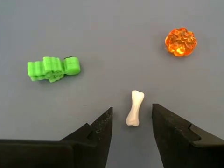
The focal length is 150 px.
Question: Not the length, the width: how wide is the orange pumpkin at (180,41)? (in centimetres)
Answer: roughly 2.3 centimetres

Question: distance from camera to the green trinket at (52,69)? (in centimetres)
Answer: roughly 9.9 centimetres

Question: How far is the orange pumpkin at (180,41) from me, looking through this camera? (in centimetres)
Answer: roughly 11.6 centimetres

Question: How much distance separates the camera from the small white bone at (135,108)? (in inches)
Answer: roughly 4.0 inches

